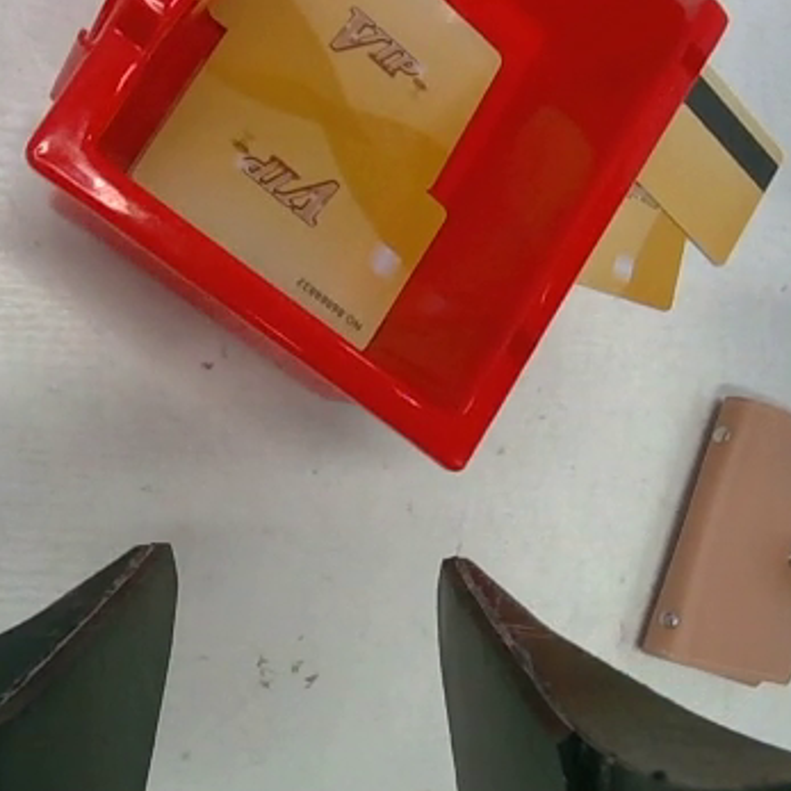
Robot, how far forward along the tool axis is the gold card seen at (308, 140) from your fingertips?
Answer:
~15.9 centimeters.
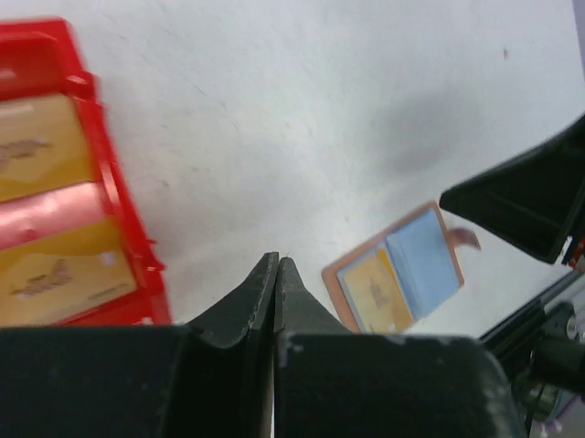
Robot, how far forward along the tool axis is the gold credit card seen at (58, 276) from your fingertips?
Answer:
~3.5 centimeters.
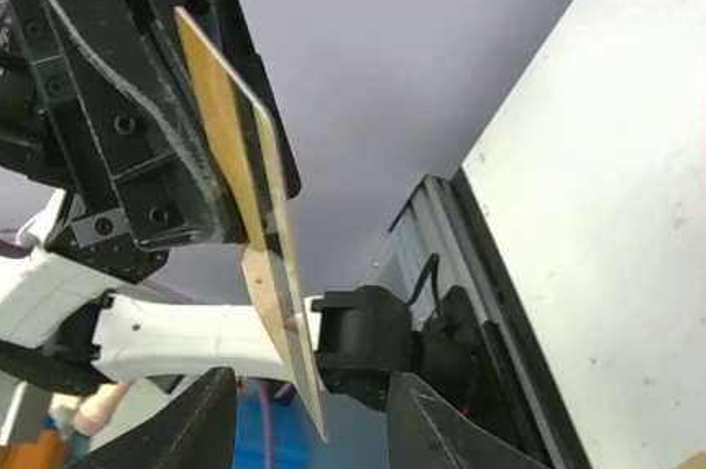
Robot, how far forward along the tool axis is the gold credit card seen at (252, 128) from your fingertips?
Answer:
~3.4 centimeters.
